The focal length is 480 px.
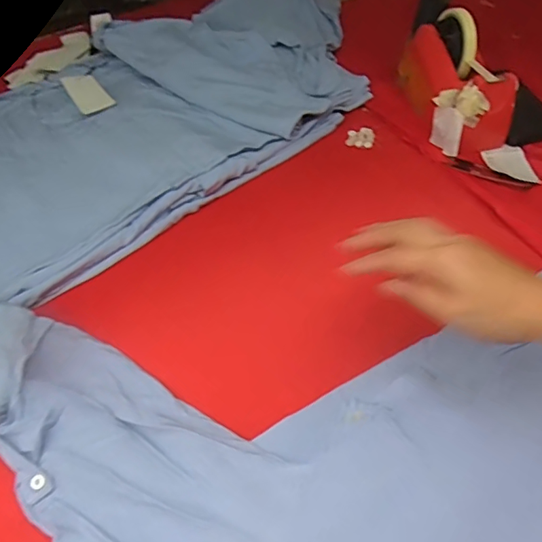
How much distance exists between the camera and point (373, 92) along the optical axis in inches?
27.43

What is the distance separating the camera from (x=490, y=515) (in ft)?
1.105

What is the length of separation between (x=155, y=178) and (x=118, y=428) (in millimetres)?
291

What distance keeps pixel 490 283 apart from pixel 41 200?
48.1cm

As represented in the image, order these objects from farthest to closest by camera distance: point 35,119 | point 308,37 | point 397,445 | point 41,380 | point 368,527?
point 308,37
point 35,119
point 41,380
point 397,445
point 368,527

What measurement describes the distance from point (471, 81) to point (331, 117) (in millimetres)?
180

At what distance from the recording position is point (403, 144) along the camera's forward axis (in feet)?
2.057

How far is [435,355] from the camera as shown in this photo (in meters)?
0.425

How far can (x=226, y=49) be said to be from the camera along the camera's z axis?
71.8cm

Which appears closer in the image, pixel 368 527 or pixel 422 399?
pixel 368 527

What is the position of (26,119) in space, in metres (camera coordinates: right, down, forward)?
(-0.334, -0.206, 0.649)

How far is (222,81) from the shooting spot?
2.249ft

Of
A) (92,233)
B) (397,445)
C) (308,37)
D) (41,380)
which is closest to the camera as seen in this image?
(397,445)

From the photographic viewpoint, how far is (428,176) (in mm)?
585

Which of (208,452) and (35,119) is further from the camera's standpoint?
(35,119)

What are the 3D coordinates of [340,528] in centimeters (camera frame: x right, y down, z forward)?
(4.9, 18.3, 33.7)

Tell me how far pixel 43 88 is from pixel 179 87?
0.653 ft

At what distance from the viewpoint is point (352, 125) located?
0.659 m

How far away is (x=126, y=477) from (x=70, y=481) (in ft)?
0.151

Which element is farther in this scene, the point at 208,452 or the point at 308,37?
the point at 308,37

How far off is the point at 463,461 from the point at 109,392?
0.296 meters

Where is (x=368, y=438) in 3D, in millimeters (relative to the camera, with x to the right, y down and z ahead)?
(77, 132, 376)

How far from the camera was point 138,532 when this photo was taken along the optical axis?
343mm
